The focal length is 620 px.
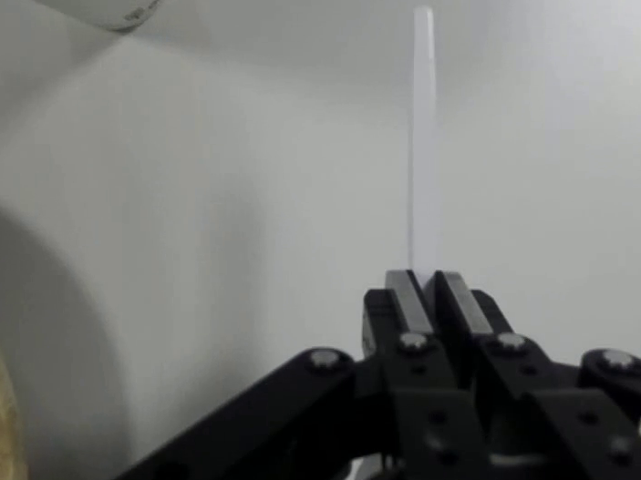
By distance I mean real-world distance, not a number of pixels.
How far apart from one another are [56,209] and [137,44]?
7.8cm

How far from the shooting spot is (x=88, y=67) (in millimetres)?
260

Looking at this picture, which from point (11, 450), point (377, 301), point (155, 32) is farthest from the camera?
point (155, 32)

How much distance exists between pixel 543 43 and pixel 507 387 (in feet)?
0.601

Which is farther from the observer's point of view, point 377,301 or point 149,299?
point 149,299

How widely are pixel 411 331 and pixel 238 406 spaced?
0.042 meters

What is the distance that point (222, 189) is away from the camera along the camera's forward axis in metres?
0.259

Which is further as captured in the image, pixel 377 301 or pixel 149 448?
pixel 149 448

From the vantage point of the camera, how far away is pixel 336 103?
0.838 ft

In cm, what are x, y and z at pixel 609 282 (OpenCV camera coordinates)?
(11.5, 1.7, 25.3)

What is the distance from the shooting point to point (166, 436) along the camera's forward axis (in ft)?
0.868

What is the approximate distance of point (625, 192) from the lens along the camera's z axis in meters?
0.252

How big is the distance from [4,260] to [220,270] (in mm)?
94

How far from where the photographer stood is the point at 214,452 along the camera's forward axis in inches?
3.66

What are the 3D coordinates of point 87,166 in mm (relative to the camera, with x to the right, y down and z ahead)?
(-99, -31, 262)

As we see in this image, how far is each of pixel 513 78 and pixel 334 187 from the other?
0.084 m

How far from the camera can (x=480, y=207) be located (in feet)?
0.834

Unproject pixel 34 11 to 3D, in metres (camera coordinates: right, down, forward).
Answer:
(-0.121, -0.097, 0.261)

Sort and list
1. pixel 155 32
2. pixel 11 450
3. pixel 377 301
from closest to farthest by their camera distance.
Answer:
pixel 377 301
pixel 11 450
pixel 155 32

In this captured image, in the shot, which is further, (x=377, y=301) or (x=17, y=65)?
(x=17, y=65)

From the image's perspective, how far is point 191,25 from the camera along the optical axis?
0.257 metres

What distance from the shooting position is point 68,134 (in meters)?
0.262

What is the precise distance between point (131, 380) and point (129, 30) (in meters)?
0.148
